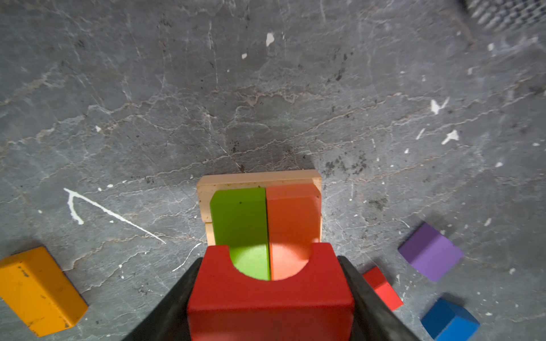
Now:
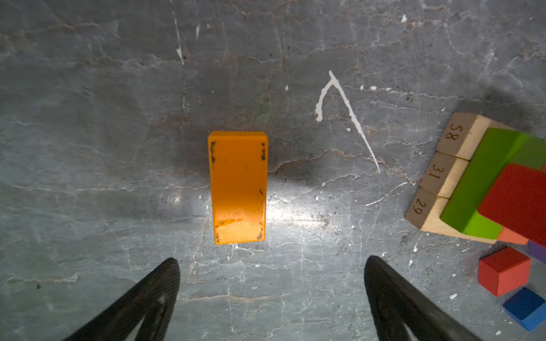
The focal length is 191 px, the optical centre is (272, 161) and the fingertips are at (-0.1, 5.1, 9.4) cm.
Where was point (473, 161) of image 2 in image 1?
[216, 222]
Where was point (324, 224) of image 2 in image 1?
[143, 294]
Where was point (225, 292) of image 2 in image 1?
out of view
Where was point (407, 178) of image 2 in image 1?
[197, 240]
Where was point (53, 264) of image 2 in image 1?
out of view
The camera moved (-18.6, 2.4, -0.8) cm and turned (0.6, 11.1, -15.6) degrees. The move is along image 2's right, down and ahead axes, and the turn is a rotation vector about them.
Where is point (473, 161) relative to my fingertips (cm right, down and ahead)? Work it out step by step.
In image 1: (216, 222)
Lens distortion: small
Without the rotation = (216, 222) rotated by (-0.6, -11.1, 15.6) degrees = (156, 206)
Shift in x = 156 - 473 = -317 px
Pixels from centre = 156 - 272 = -116 px
Depth = (focal length * move right - pixels from centre * move ahead) / shift = (191 * (-18.6) - (-116) * (-0.8)) / (-317) = (-3552.6 - 92.8) / (-317) = -3645.4 / (-317) = 11.5 cm
Right of the camera = (x - centre x) * depth / focal length = (473 - 272) * 11.5 / 191 = 12.1 cm
Down from the camera = (y - centre y) * depth / focal length = (161 - 161) * 11.5 / 191 = 0.0 cm
Offset = (right, down, depth) - fingertips = (12.1, 0.0, 11.5) - (-0.1, 5.1, 9.4) = (12.2, -5.1, 2.1) cm
Would closing now pinch that exact spot? no
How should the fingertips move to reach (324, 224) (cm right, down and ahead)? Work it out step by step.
In image 1: (143, 294)
Lens distortion: small
Without the rotation = (143, 294) rotated by (-0.6, -11.1, 15.6) degrees = (38, 270)
Shift in x = 38 - 324 = -286 px
Pixels from centre = 38 - 272 = -234 px
Depth = (focal length * move right - pixels from centre * move ahead) / shift = (191 * (-18.6) - (-234) * (-0.8)) / (-286) = (-3552.6 - 187.2) / (-286) = -3739.8 / (-286) = 13.1 cm
Right of the camera ≈ 3.5 cm
Down from the camera ≈ 4.1 cm
Offset = (right, down, depth) - fingertips = (3.5, 4.1, 13.1) - (-0.1, 5.1, 9.4) = (3.6, -1.0, 3.7) cm
Would closing now pinch that exact spot? no
